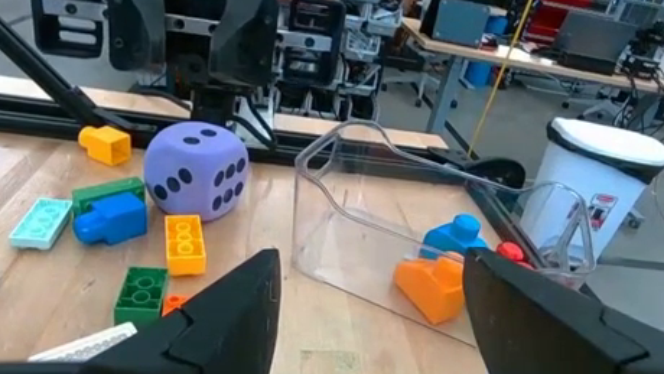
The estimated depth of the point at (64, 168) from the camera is 0.520 metres.
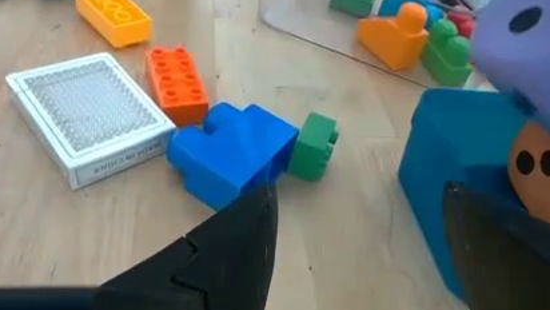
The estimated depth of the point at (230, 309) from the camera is 0.071 metres.
